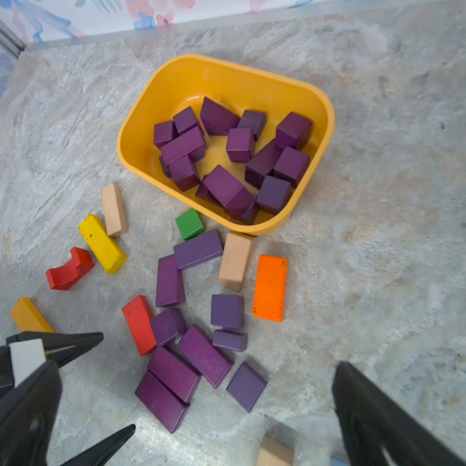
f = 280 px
[request] How far do the arm's fingertips sit from the storage bin seen at (167,85)?
(a) 33.4 cm
(b) 61.4 cm
[reply] (a) 33.4 cm
